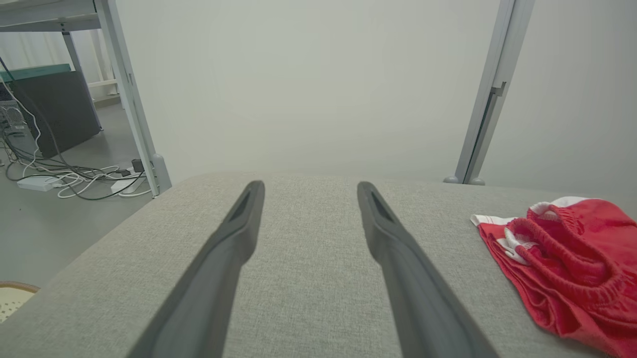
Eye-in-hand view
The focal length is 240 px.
- How far back from the lens is the floor @ (x=73, y=222)?
- 93.6 centimeters
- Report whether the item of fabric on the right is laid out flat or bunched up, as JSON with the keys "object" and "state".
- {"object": "item of fabric on the right", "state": "bunched up"}
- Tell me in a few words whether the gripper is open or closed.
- It is open.
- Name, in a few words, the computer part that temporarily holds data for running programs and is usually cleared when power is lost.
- RAM (random-access memory)
- I'd like the distance from the camera to point (x=115, y=192).
- 110.1 centimeters
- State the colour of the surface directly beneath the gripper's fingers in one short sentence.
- The surface is grey.
- Say the depth of point (x=141, y=133).
- 83.7 centimeters
- i need the depth for point (x=126, y=89)
- 76.7 centimeters
